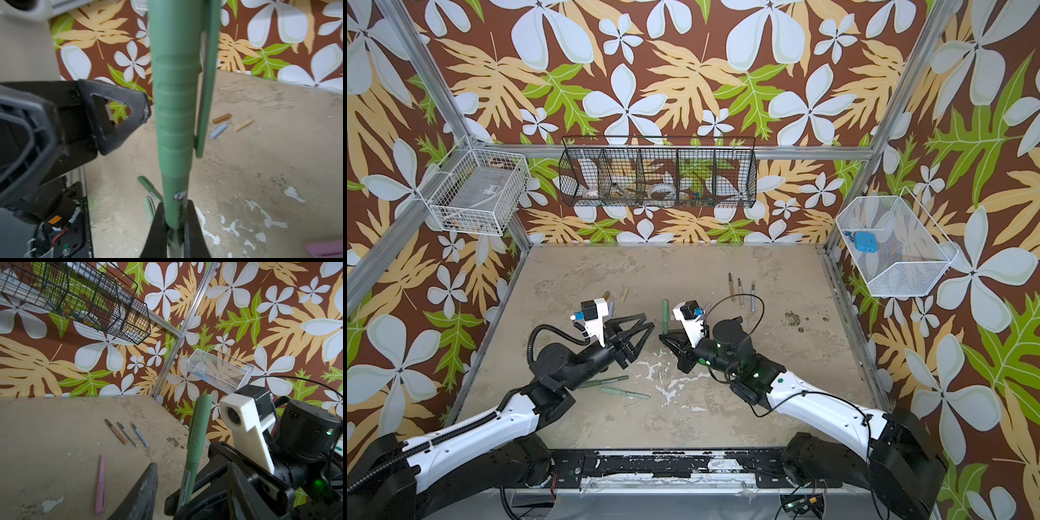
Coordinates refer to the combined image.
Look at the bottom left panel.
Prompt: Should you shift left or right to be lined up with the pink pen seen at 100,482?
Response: Left.

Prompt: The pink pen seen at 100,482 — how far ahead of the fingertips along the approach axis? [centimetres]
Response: Approximately 14.4 centimetres.

